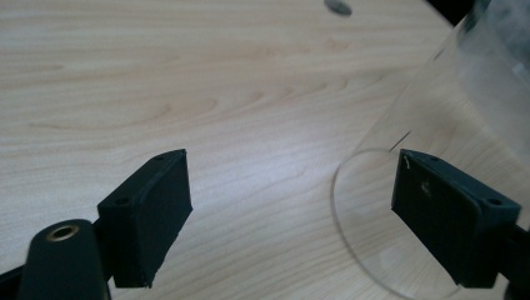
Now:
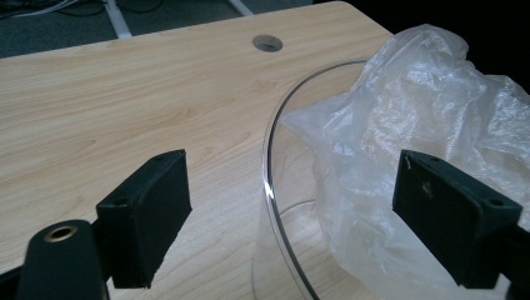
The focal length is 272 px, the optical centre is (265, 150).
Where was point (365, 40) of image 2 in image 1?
[427, 27]
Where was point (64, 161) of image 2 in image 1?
[151, 69]
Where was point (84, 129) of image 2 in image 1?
[168, 43]
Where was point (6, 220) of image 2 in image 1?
[100, 110]
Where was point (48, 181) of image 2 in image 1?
[136, 84]
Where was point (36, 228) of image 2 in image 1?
[129, 124]
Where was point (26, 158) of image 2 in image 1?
[114, 57]
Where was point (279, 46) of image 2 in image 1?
[349, 12]
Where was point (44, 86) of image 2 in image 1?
out of view
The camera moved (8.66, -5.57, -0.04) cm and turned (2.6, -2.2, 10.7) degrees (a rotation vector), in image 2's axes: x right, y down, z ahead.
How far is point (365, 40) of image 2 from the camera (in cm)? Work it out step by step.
Same point in image 1: (427, 27)
Lens distortion: small
Without the rotation = (427, 27) rotated by (-2.6, 2.2, -10.7) degrees = (413, 10)
Shift in x = 413 - 365 = 48 px
Pixels from centre = 413 - 265 = 148 px
Depth = (focal length * move right - pixels from centre * move ahead) / shift = (272 * 8.66 - 148 * (-0.04)) / 48 = (2355.52 - (-5.92)) / 48 = 2361.44 / 48 = 49.2 cm
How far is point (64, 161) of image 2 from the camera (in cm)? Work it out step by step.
Same point in image 1: (151, 69)
Lens distortion: small
Without the rotation = (151, 69) rotated by (-2.6, 2.2, -10.7) degrees = (153, 104)
Shift in x = 153 - 64 = 89 px
Pixels from centre = 153 - 265 = -112 px
Depth = (focal length * move right - pixels from centre * move ahead) / shift = (272 * 8.66 - (-112) * (-0.04)) / 89 = (2355.52 - 4.48) / 89 = 2351.04 / 89 = 26.4 cm
